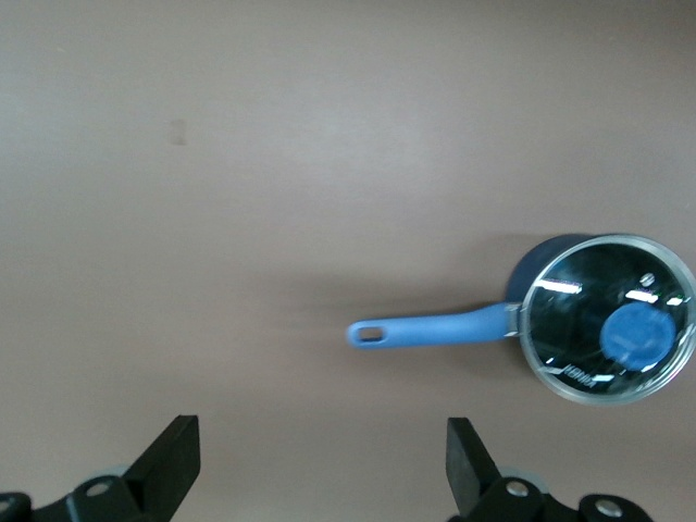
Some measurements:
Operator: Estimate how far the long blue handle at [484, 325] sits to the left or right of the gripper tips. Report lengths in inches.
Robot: right: 5.6 inches
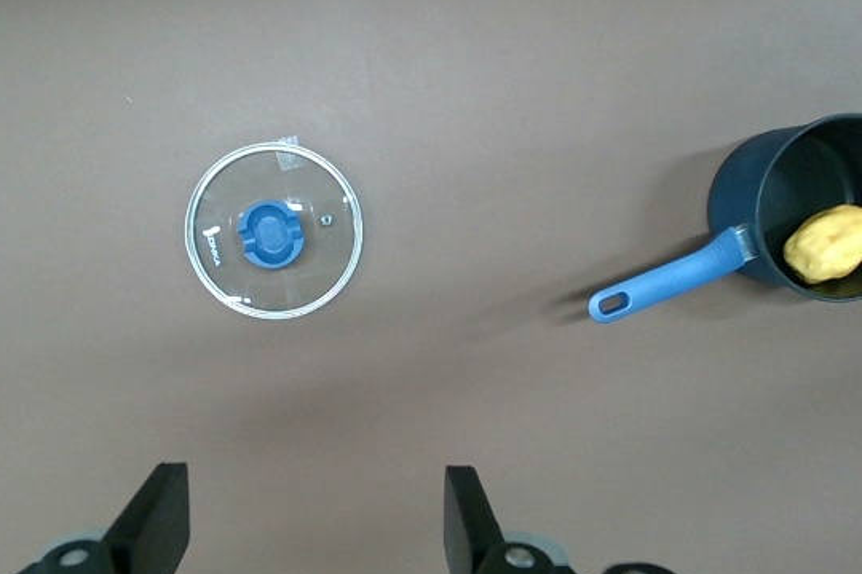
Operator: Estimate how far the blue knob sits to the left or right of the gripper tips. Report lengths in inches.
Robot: left: 2.6 inches
